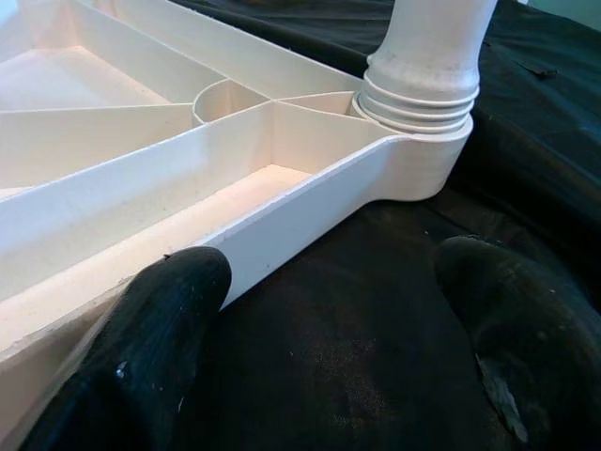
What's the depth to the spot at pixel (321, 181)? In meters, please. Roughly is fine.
0.14
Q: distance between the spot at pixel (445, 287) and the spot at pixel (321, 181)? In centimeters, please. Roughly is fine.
6
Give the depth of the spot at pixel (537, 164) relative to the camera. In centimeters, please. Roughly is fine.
18
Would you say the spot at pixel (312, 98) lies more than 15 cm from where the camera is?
yep
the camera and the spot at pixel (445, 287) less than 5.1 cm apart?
nope
